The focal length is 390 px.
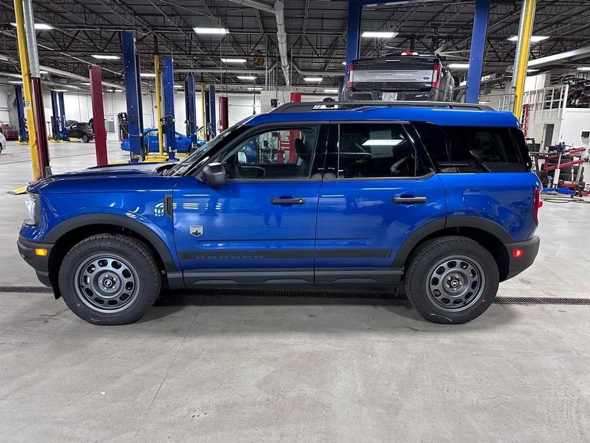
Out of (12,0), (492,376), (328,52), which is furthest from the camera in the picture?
(328,52)

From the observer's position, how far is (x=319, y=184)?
10.0 feet

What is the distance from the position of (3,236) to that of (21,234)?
3.36m

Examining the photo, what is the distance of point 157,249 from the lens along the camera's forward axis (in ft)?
10.0

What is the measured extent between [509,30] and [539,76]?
9614 mm

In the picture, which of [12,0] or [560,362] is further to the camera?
[12,0]

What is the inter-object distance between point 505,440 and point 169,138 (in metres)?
15.6

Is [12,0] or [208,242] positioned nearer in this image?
[208,242]

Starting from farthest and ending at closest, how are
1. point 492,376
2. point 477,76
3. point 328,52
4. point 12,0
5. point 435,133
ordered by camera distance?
point 328,52
point 12,0
point 477,76
point 435,133
point 492,376

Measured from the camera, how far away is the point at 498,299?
3893 millimetres

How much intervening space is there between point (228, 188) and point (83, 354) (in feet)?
5.24

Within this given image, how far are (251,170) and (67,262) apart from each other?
1.62 meters

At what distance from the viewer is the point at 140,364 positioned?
2699 mm

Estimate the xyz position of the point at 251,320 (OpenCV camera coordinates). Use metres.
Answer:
(-0.38, 0.86, 3.38)

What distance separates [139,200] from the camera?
298 cm

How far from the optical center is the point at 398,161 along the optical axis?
3.13 metres

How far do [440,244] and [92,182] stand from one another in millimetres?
2841

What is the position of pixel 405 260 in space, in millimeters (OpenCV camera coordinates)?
(939, 332, 3281)

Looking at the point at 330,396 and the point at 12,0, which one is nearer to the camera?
the point at 330,396

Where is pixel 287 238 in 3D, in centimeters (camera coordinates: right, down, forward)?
(-6, 13, 308)

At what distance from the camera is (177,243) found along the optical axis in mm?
3049

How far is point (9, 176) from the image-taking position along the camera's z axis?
1213 centimetres

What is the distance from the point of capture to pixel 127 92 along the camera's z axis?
40.3 feet
